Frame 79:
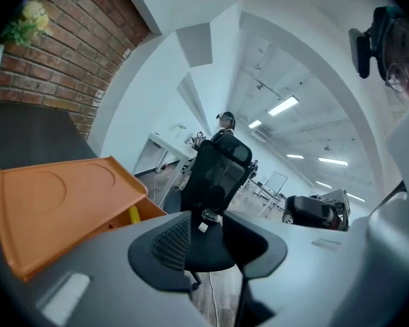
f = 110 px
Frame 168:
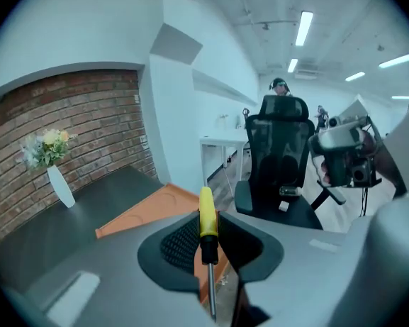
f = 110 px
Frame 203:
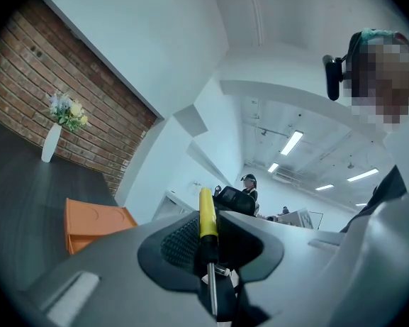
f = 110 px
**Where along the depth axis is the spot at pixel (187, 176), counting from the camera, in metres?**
1.76

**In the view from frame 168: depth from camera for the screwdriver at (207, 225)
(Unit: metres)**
0.10

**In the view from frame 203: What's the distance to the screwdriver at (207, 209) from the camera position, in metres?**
0.11

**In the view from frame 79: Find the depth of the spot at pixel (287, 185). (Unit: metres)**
4.27

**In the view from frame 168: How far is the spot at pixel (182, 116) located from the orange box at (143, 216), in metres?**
0.76

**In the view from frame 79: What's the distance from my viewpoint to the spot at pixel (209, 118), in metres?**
2.74

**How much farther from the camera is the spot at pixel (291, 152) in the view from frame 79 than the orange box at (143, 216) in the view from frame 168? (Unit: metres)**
3.94

